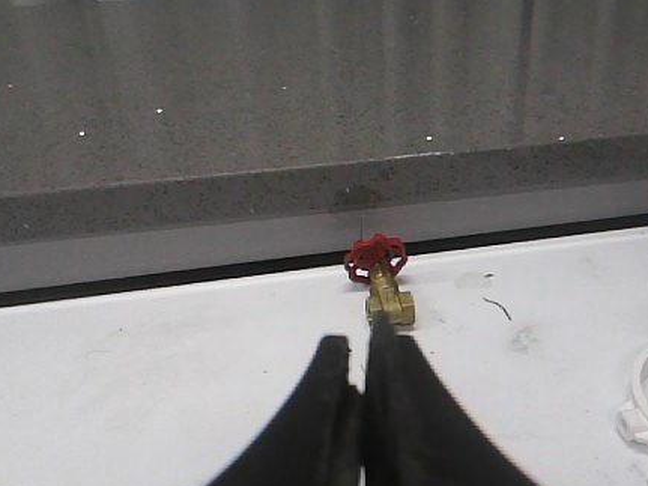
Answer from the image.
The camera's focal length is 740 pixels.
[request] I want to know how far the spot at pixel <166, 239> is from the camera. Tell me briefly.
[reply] Approximately 605mm.
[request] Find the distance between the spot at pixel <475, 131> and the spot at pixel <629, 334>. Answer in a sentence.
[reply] It comes to 210mm.
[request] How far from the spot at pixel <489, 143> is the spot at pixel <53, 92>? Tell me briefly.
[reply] Close to 442mm.
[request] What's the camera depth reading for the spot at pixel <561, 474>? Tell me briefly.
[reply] Approximately 426mm.
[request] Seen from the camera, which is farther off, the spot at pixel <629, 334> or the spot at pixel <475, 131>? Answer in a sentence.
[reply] The spot at pixel <475, 131> is farther.
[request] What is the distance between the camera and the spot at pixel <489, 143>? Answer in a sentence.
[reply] It's 603mm away.
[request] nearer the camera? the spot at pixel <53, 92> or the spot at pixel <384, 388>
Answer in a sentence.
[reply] The spot at pixel <384, 388> is in front.
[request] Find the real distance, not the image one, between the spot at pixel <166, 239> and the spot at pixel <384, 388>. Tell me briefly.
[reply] Somewhere around 518mm.
